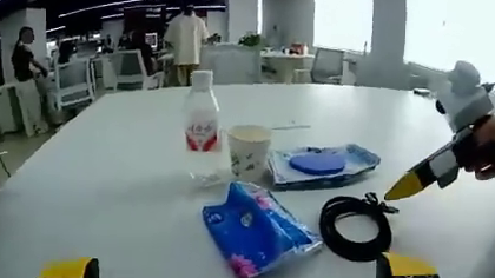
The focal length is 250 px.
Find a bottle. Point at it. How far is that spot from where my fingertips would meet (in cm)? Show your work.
Where the fingertips would meet: at (232, 246), depth: about 12.4 cm
Bottle: at (202, 125), depth: about 34.7 cm
Ahead = object depth - fingertip depth = 34.7 - 12.4 = 22.3 cm
Right of the fingertips: about -4.7 cm
Down from the fingertips: about -8.6 cm
Distance = sqrt(ahead^2 + right^2 + down^2) = sqrt(22.3^2 + (-4.7)^2 + (-8.6)^2) = 24.4 cm
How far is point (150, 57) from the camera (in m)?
2.644
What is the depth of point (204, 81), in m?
0.335
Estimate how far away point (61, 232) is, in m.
0.274
